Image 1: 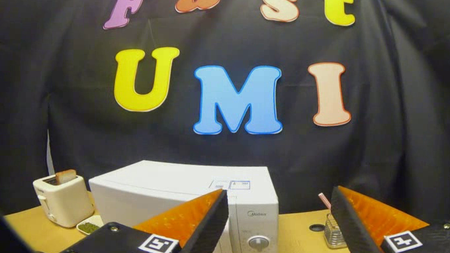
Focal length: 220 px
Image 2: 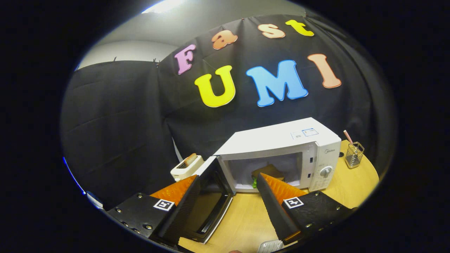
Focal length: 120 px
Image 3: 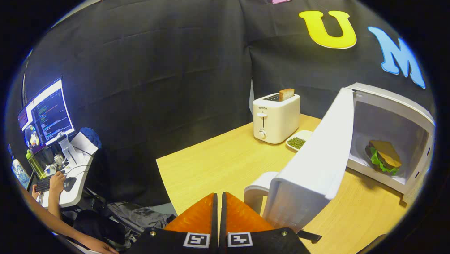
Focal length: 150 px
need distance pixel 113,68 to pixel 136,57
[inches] 5.5
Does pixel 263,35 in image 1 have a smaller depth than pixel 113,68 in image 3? No
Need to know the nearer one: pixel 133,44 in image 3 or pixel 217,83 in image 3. pixel 133,44 in image 3
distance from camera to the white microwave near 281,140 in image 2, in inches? 12.7
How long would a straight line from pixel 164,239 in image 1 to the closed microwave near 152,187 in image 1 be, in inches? 14.0
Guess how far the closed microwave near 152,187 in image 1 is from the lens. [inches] 16.1
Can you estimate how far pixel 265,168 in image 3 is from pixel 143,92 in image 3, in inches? 28.5
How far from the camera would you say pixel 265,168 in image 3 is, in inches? 15.5
